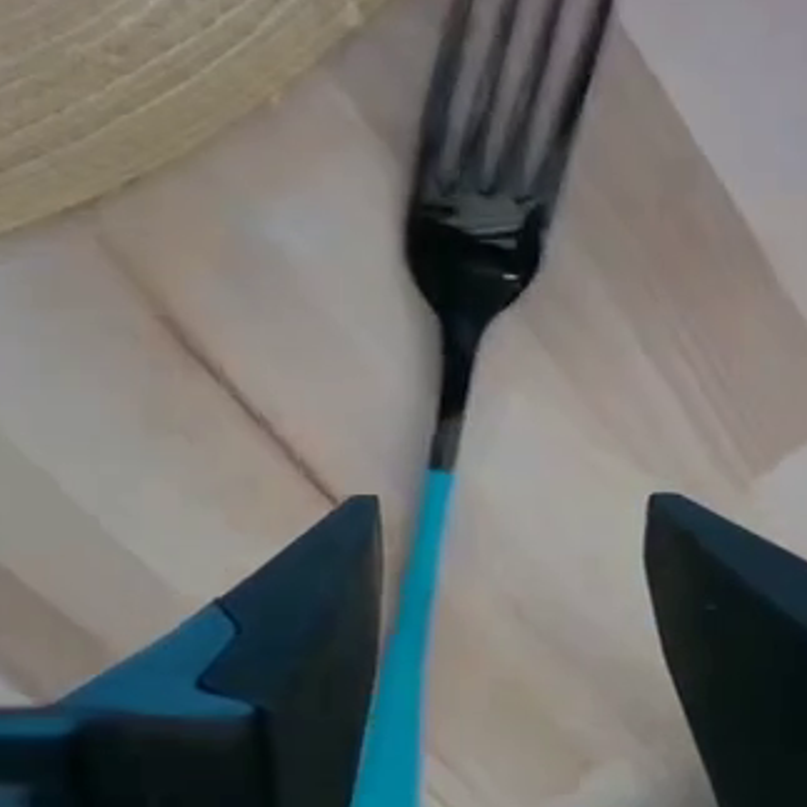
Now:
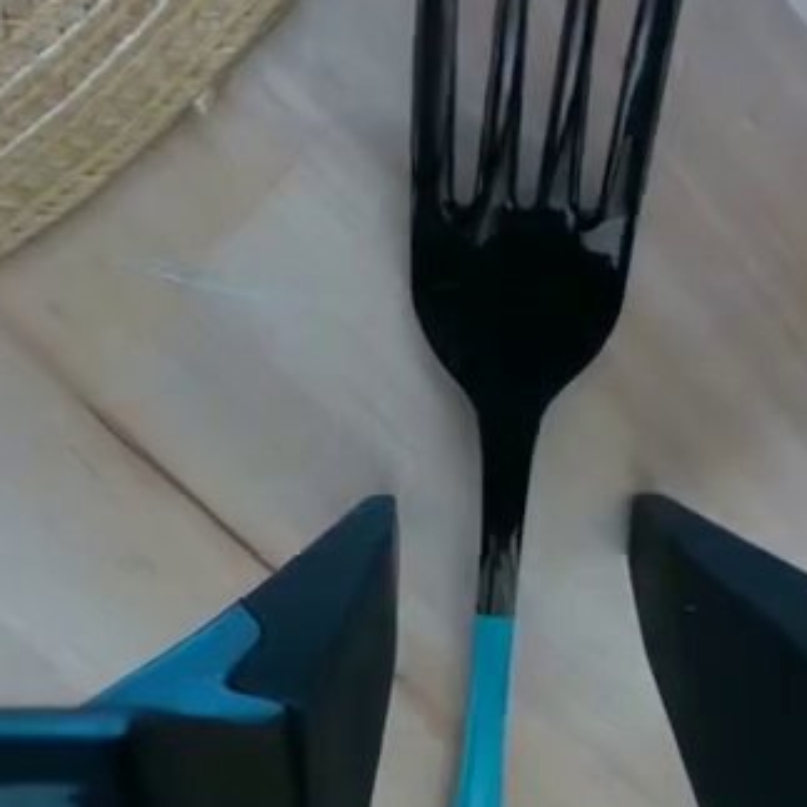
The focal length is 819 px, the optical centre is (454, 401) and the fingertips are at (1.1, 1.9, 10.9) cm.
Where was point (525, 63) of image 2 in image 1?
[496, 97]
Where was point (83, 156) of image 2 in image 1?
[185, 125]
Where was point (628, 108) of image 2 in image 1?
[555, 133]
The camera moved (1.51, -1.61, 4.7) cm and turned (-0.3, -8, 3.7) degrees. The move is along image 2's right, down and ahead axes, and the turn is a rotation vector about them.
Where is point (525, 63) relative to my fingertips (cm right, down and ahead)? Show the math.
Same point in image 1: (496, 97)
Lens distortion: small
Without the rotation = (496, 97) rotated by (0.3, 8, -3.7) degrees = (592, 82)
Shift in x = 592 - 525 = 67 px
Pixels from centre = 592 - 454 = 138 px
Depth = (focal length · move right - pixels from centre · move ahead) / shift = (819 · 1.51 - 138 · 4.7) / 67 = (1236.69 - 648.6) / 67 = 588.09 / 67 = 8.8 cm
Right of the camera = (x - centre x) · depth / focal length = (525 - 454) · 8.8 / 819 = 0.8 cm
Down from the camera = (y - centre y) · depth / focal length = (63 - 401) · 8.8 / 819 = -3.6 cm
From the fingertips = (right, down, depth) - fingertips = (0.8, -3.6, 8.8) - (1.1, 1.9, 10.9) = (-0.3, -5.5, -2.1) cm
Would the fingertips close on that exact spot? no
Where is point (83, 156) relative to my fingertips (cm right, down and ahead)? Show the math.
Same point in image 1: (185, 125)
Lens distortion: small
Without the rotation = (185, 125) rotated by (0.3, 8, -3.7) degrees = (290, 144)
Shift in x = 290 - 83 = 207 px
Pixels from centre = 290 - 454 = -164 px
Depth = (focal length · move right - pixels from centre · move ahead) / shift = (819 · 1.51 - (-164) · 4.7) / 207 = (1236.69 - (-770.8)) / 207 = 2007.49 / 207 = 9.7 cm
Right of the camera = (x - centre x) · depth / focal length = (83 - 454) · 9.7 / 819 = -4.4 cm
Down from the camera = (y - centre y) · depth / focal length = (156 - 401) · 9.7 / 819 = -2.9 cm
From the fingertips = (right, down, depth) - fingertips = (-4.4, -2.9, 9.7) - (1.1, 1.9, 10.9) = (-5.5, -4.8, -1.2) cm
Would the fingertips close on that exact spot? no
